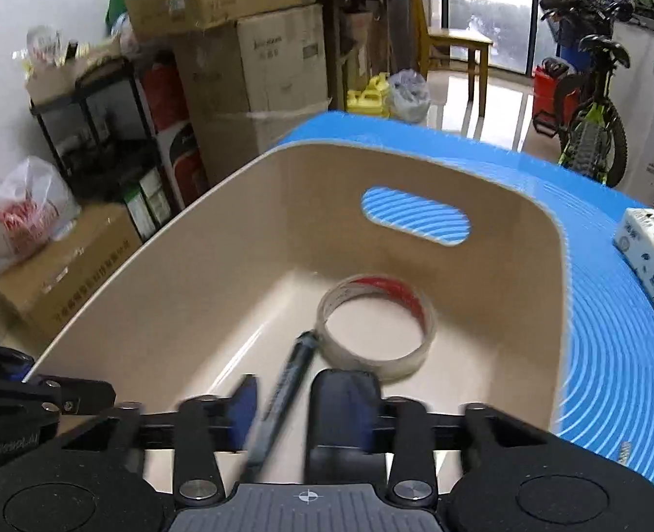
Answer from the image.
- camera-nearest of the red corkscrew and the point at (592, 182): no red corkscrew in view
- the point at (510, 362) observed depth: 199 millimeters
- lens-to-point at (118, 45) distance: 703 millimeters
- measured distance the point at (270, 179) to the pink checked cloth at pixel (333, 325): not in the image
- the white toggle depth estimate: no white toggle in this image
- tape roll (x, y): (376, 329)
